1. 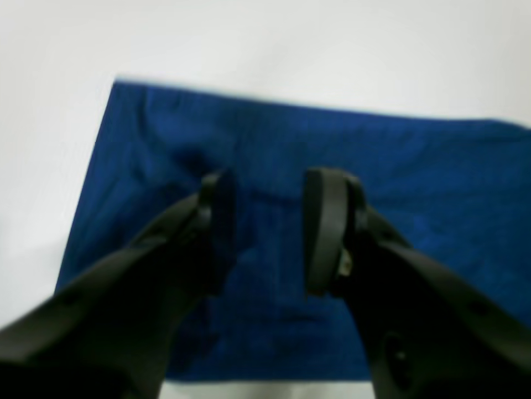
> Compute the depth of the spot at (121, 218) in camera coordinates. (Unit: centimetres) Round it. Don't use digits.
sixteen centimetres
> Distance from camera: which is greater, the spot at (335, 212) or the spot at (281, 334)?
the spot at (281, 334)
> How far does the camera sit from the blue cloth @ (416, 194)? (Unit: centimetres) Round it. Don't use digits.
twenty-two centimetres
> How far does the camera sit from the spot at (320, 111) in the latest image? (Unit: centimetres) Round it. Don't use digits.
nineteen centimetres
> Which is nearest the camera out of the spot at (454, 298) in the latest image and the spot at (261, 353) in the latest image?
the spot at (454, 298) in the latest image
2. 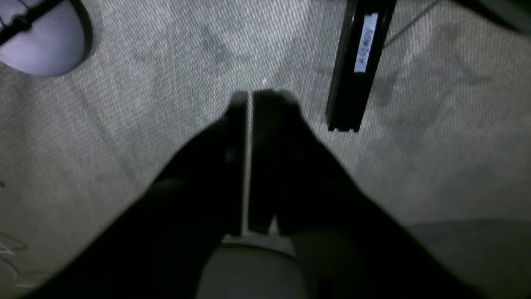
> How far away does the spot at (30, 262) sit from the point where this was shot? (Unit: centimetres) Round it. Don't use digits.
one hundred four centimetres
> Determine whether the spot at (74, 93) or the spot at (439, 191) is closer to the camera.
the spot at (74, 93)
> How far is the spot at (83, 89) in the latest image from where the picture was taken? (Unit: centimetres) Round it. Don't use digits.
sixty-five centimetres
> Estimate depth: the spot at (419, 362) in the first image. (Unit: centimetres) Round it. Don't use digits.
six centimetres
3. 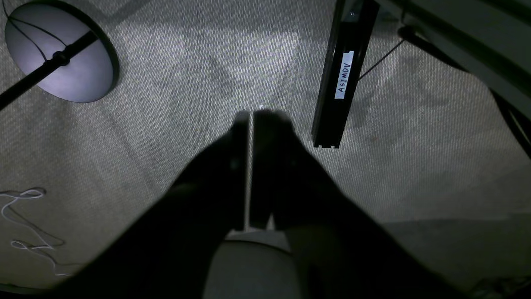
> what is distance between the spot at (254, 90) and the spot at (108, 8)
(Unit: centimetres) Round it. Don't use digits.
thirty-two centimetres
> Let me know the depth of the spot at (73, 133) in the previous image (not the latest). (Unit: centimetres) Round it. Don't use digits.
seventy-two centimetres
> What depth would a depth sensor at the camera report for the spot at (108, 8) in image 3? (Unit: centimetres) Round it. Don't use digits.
fifty-two centimetres
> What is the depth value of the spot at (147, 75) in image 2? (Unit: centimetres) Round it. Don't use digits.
sixty-three centimetres
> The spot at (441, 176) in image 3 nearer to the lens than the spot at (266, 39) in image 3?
no
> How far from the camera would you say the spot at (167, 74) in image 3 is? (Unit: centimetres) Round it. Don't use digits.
sixty centimetres
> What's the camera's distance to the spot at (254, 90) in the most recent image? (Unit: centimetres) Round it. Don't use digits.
sixty-one centimetres
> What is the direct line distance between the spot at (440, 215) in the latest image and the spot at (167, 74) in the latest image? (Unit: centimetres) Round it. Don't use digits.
eighty-three centimetres
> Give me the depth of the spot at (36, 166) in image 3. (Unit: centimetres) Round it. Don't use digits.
seventy-seven centimetres
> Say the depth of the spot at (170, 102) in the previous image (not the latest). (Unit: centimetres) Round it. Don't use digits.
sixty-six centimetres
